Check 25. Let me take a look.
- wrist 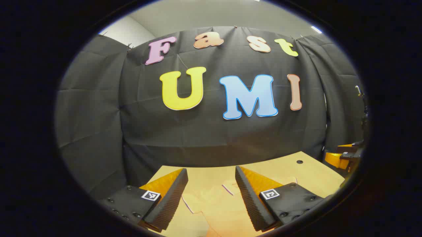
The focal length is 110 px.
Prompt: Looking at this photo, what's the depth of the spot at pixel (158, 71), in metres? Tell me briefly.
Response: The spot at pixel (158, 71) sits about 0.815 m away.

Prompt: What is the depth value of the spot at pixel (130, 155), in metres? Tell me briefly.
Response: Around 0.732 m.

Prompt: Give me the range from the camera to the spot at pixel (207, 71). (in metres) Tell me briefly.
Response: Roughly 0.783 m from the viewpoint.

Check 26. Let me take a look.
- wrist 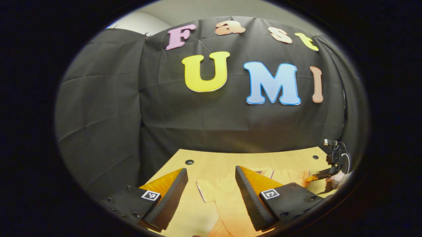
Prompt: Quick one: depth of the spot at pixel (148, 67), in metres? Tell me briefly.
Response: The depth is 0.863 m.

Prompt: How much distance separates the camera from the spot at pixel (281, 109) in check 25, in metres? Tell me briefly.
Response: Estimated at 0.707 m.

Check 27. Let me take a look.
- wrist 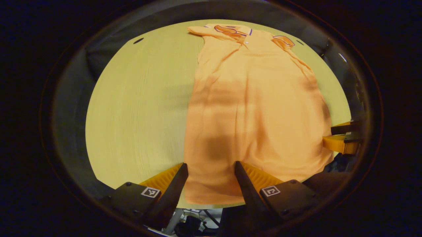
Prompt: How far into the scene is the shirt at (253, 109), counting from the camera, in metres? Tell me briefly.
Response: 0.152 m.

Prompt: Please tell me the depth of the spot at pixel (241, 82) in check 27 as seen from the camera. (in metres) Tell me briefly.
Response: Looks like 0.160 m.

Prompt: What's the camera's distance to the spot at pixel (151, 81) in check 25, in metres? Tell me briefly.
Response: The spot at pixel (151, 81) in check 25 sits about 0.801 m away.

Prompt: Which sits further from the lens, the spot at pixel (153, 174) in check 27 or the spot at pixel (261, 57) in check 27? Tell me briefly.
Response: The spot at pixel (261, 57) in check 27 is further.

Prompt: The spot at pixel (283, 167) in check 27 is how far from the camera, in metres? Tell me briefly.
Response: About 0.133 m from the camera.

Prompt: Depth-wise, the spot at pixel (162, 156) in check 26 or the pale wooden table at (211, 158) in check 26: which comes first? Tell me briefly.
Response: The closer one is the pale wooden table at (211, 158) in check 26.

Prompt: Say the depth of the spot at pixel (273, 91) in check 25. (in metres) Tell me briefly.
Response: Depth: 0.721 m.

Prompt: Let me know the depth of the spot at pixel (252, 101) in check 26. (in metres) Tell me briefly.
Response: 0.664 m.

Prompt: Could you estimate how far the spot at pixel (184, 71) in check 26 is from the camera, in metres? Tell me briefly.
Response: Around 0.767 m.

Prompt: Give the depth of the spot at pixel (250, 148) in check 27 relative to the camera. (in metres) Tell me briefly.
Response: Depth: 0.142 m.

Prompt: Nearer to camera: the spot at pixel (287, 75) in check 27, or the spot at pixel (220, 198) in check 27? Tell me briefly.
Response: The nearer one is the spot at pixel (220, 198) in check 27.

